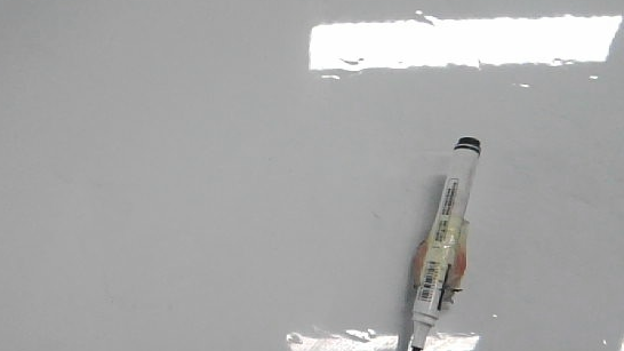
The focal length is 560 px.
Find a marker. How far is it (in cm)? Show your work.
Position in the image: (440, 254)
Edges: (421, 242), (464, 255)
Apparent span = √((464 − 421)² + (255 − 242)²) = 45 px
Real span ≈ 2.5 cm
Depth = focal length × real span / apparent span = 560 × 2.5 / 45 = 31.1 cm
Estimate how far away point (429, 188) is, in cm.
36.1
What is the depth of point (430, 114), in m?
0.373
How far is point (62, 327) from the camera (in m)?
0.332
